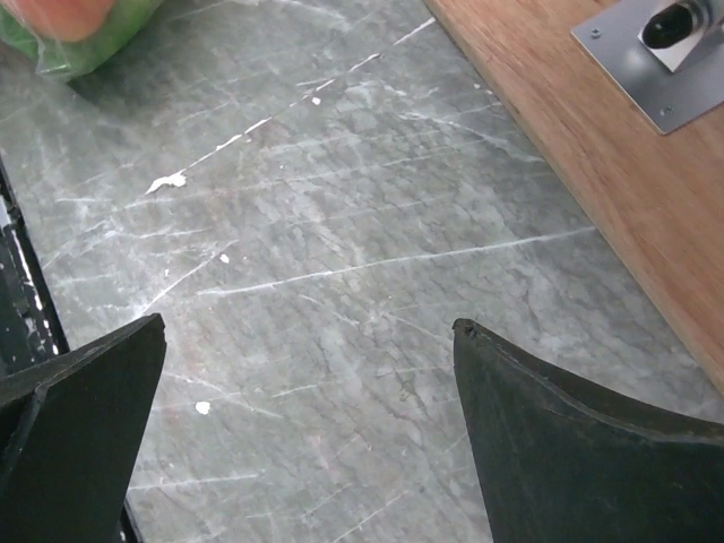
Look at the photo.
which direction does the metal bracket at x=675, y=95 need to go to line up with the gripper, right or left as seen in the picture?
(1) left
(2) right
1

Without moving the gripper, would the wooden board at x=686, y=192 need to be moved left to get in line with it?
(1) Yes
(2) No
1

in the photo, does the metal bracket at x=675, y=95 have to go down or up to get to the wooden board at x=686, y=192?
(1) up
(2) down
2

